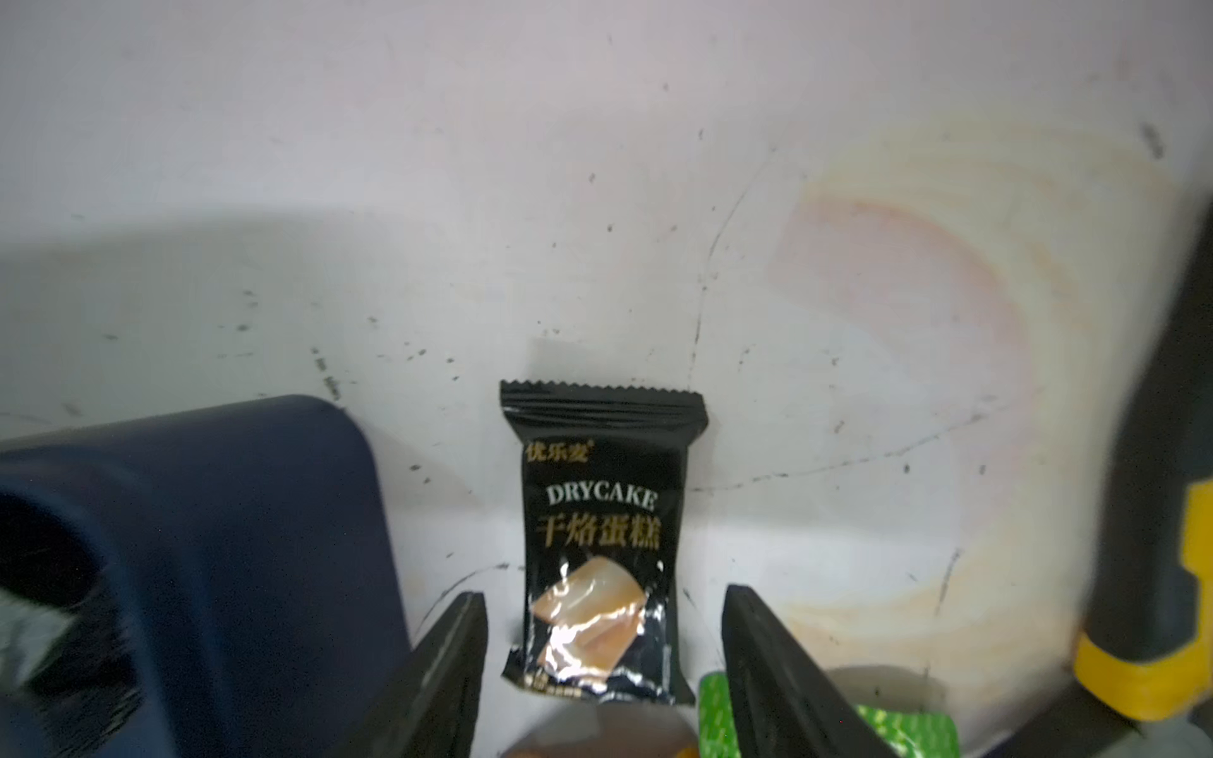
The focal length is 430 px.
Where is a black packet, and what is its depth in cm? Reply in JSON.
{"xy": [608, 440], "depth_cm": 10.7}
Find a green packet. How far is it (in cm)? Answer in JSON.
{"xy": [916, 730], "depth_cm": 11.4}
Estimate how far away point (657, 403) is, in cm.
11.3
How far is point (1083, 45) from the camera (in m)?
0.105
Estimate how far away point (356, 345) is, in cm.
12.0
